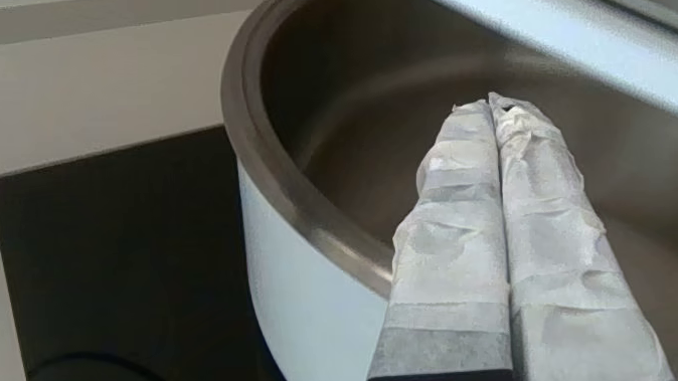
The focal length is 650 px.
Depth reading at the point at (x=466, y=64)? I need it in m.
Its depth is about 0.402 metres.
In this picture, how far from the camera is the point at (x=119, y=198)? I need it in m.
Somewhere near 0.368 metres.
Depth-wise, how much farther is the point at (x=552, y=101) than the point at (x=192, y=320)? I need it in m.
The gap is 0.086 metres.
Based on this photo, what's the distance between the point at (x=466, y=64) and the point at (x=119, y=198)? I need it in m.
I get 0.217 metres.
